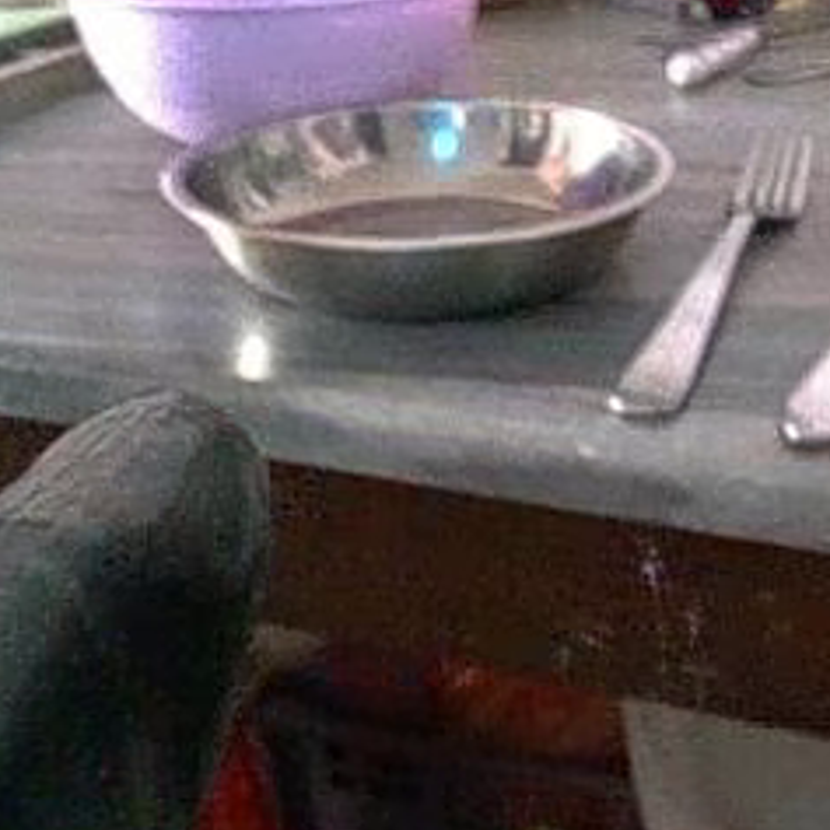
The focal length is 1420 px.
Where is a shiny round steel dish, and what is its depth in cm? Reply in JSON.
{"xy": [400, 211], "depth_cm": 43.5}
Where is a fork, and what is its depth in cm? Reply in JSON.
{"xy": [772, 180], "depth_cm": 46.7}
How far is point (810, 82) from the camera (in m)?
0.612
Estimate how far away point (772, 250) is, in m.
0.418
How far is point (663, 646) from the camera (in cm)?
33.6
